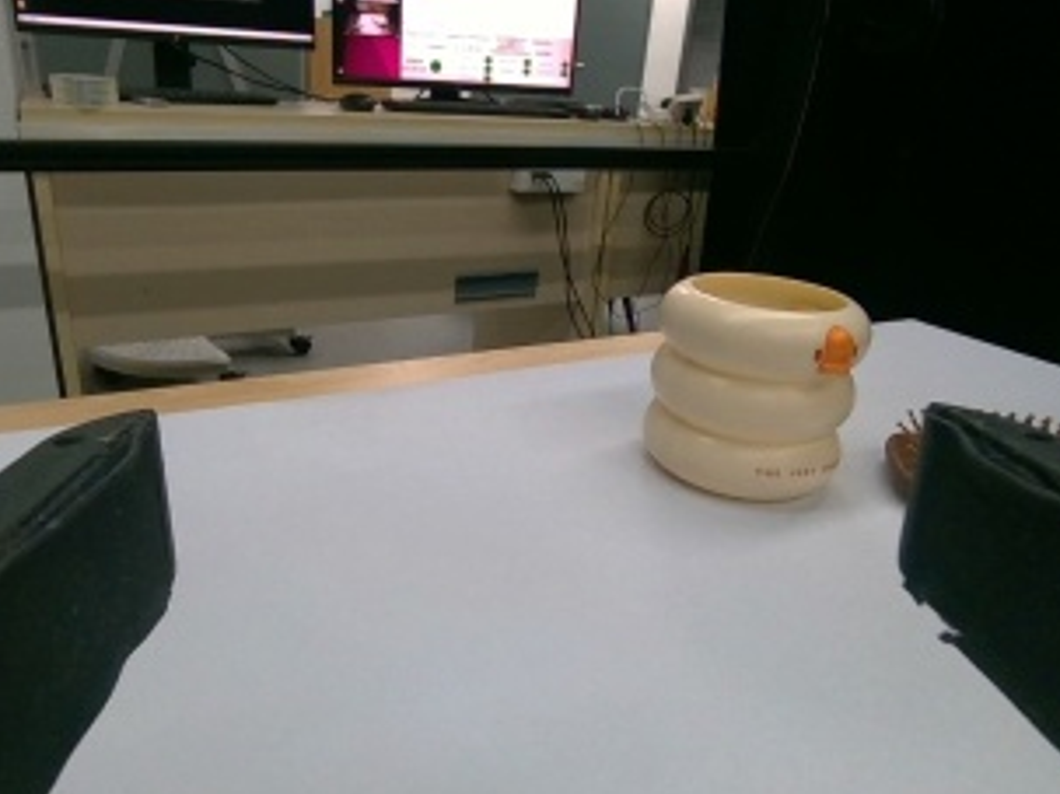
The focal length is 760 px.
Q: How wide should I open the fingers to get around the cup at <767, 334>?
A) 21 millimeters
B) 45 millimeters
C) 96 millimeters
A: C)
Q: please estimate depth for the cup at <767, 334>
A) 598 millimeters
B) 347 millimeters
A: B)
